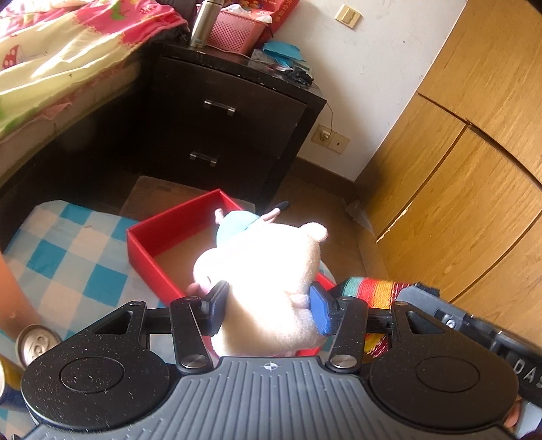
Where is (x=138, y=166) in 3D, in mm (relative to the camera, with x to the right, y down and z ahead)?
(-461, -216, 780)

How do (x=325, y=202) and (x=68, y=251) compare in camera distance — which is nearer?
(x=68, y=251)

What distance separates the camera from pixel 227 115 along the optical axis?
662mm

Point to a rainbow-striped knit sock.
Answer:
(369, 288)

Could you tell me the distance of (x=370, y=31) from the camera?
755 millimetres

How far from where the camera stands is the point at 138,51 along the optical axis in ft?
1.602

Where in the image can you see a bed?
(58, 58)

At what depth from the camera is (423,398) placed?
0.042 meters

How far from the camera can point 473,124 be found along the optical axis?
553mm

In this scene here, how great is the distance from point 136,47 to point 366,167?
1107mm

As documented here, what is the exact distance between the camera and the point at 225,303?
0.403 feet

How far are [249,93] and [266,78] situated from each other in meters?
0.064

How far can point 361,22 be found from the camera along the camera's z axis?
0.729m

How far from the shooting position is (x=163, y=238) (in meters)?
0.361

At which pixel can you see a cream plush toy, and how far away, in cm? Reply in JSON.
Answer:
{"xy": [264, 284], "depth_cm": 13.1}

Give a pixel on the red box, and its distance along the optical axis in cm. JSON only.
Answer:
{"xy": [159, 227], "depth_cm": 34.0}

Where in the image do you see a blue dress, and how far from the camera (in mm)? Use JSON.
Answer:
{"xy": [237, 222], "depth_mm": 340}

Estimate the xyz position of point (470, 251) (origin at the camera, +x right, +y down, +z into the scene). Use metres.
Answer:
(0.535, 0.062, 0.520)

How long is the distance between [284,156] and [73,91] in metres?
0.607

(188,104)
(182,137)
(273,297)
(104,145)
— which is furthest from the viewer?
(182,137)

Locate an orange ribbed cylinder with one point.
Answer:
(10, 298)

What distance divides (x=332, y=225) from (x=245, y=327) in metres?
1.027

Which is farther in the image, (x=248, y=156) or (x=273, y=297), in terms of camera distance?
(x=248, y=156)
